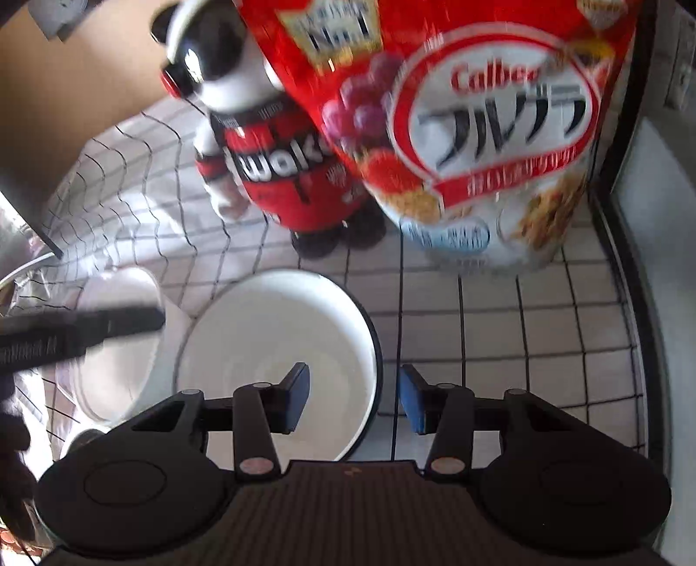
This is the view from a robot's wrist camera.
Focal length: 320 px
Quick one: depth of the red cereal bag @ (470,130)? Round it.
~14 cm
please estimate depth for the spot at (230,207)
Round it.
~23 cm
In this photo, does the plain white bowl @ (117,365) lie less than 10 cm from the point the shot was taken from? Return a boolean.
False
